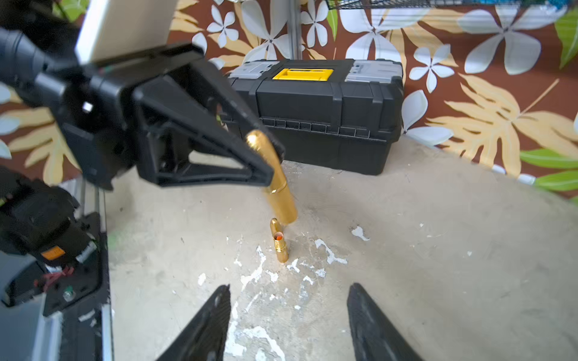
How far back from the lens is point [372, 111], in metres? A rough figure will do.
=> 0.36 m
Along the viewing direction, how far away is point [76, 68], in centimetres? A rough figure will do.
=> 10 cm
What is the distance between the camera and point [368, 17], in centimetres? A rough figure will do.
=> 54 cm
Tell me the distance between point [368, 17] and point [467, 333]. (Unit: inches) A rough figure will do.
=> 26 in
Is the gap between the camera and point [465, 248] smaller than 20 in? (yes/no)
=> yes
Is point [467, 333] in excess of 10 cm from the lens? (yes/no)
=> yes
